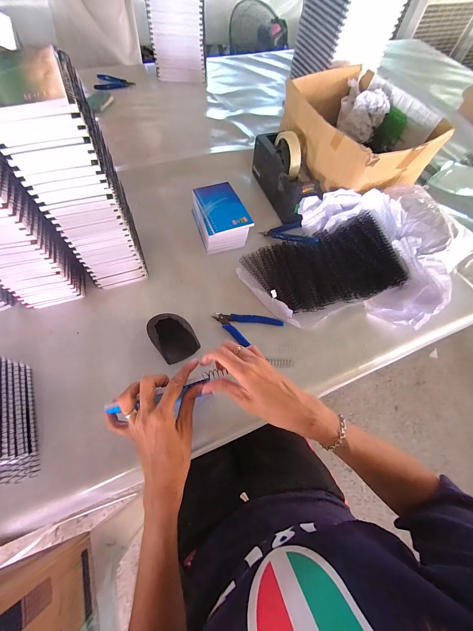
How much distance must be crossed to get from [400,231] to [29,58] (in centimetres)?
59.7

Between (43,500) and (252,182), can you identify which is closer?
(43,500)

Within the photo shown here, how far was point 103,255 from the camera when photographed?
0.425m

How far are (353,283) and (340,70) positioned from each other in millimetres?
488

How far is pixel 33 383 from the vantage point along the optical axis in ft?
1.277

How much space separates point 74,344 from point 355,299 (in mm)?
501

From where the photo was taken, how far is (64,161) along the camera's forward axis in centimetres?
29.5

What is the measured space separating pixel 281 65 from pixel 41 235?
1.095m

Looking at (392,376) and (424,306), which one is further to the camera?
(392,376)

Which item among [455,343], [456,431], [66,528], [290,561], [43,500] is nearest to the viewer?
[290,561]

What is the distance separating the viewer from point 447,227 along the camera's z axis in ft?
1.486

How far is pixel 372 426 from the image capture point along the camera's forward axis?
1.112 meters

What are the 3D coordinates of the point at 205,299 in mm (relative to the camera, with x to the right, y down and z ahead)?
(-57, -30, 481)

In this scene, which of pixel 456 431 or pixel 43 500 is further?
pixel 456 431

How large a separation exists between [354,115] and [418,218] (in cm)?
30.0

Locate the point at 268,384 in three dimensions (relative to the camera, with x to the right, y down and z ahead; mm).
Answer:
(38, 82, 308)

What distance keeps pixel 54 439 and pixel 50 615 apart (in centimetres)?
22.6

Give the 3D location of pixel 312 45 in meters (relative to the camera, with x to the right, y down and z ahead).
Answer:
(0.194, -0.687, 0.660)

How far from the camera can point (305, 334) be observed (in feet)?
1.485

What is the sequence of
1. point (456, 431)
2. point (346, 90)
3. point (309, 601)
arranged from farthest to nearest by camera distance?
point (456, 431)
point (346, 90)
point (309, 601)

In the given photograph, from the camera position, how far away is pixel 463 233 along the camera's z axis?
1.446ft

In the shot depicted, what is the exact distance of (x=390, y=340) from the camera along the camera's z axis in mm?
457

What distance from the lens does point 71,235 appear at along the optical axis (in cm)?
37.4
